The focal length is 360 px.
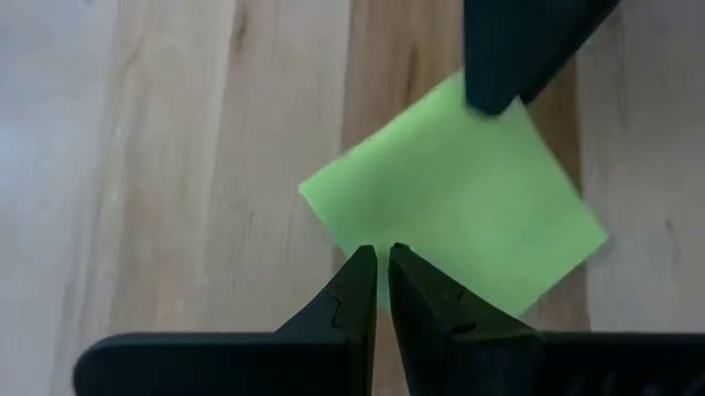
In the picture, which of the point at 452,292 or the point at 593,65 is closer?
the point at 452,292

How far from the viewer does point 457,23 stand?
0.138 m

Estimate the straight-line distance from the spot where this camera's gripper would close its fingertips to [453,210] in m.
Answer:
0.032

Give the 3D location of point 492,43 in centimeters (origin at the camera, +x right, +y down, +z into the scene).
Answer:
(4.0, -4.6, 10.3)

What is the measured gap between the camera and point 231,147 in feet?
0.417

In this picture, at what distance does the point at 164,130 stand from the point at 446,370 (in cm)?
12.0

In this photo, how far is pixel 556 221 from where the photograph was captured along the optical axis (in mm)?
124

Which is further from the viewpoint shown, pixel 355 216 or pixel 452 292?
pixel 355 216

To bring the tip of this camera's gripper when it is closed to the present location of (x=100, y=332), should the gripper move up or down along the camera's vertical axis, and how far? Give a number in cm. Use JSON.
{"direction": "down", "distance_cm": 2.4}

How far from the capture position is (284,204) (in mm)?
125

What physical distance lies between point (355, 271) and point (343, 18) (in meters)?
0.102

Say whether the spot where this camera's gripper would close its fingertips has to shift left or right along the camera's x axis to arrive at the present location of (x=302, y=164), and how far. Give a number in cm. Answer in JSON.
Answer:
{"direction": "left", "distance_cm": 2.9}

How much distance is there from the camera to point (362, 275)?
8.2 centimetres

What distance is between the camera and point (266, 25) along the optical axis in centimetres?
13.5

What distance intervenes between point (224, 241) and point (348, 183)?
4.7cm

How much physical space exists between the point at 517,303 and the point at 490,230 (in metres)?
0.026

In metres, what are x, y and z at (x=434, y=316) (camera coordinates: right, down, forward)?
(0.015, 0.021, 0.065)

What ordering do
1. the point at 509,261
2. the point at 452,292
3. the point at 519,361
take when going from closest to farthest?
the point at 519,361
the point at 452,292
the point at 509,261

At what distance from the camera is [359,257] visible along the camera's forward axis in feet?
0.309

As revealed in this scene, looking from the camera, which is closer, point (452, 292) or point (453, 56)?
point (452, 292)

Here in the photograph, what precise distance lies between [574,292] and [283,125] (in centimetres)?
11.8

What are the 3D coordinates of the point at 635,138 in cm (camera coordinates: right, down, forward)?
(10.5, -2.4, 13.2)

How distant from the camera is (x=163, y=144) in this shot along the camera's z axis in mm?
127

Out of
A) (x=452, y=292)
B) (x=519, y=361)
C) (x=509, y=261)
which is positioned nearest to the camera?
(x=519, y=361)

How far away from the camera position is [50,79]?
12.9 centimetres

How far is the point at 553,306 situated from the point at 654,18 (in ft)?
0.400

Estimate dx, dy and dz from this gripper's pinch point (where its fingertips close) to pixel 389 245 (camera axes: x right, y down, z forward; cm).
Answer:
(0.2, -0.4, 1.3)
